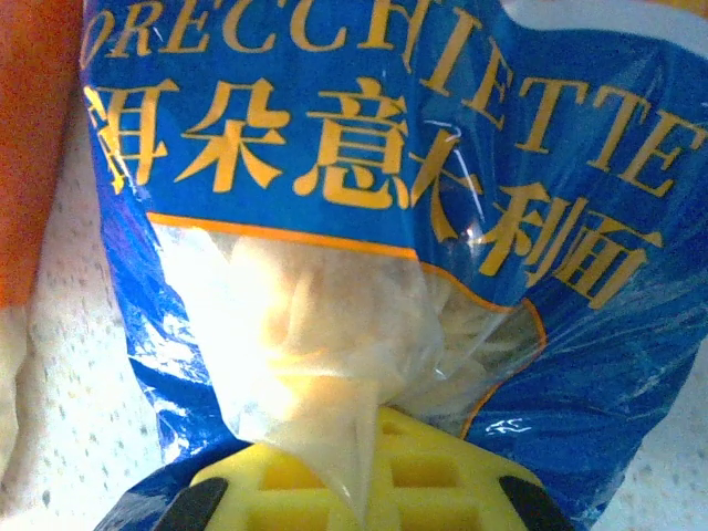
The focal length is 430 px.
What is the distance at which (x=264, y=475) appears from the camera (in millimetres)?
66

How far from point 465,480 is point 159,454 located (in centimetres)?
12.7

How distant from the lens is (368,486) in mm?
61

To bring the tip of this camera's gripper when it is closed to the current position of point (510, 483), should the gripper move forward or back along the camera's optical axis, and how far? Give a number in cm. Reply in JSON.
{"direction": "back", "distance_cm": 3.3}

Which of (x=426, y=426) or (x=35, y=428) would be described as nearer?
(x=426, y=426)

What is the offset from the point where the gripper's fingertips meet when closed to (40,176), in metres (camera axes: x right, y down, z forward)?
(-0.110, -0.067, 0.055)

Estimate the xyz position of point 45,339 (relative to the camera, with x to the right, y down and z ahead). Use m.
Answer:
(-0.115, 0.026, 0.159)

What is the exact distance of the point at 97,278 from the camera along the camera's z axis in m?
0.156

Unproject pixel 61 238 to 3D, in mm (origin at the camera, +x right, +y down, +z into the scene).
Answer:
(-109, -12, 158)

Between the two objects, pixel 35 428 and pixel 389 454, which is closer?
pixel 389 454

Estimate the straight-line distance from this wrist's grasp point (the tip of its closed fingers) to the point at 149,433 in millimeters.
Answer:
98

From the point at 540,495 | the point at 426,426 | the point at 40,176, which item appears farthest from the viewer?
the point at 40,176

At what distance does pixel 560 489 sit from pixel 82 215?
17.3cm

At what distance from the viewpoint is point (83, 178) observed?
0.514 ft

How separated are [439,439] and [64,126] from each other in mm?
164

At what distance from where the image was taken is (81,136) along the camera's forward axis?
0.156 meters

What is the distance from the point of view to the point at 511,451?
9.6 cm

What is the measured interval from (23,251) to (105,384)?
5.5 centimetres

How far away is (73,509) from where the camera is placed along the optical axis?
15.7 cm

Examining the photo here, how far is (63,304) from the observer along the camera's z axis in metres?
0.158

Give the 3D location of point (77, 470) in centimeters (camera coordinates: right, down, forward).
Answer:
(-10.2, 7.4, 15.7)

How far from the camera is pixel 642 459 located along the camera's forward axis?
0.125 meters

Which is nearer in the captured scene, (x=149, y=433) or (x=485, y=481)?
(x=485, y=481)

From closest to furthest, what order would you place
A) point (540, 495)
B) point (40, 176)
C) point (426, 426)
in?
point (540, 495)
point (426, 426)
point (40, 176)

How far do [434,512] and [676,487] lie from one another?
10.9cm

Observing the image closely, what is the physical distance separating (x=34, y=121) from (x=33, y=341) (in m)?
0.080

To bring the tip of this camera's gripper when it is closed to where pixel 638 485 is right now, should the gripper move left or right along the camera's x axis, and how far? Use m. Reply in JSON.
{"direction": "right", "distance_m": 0.081}
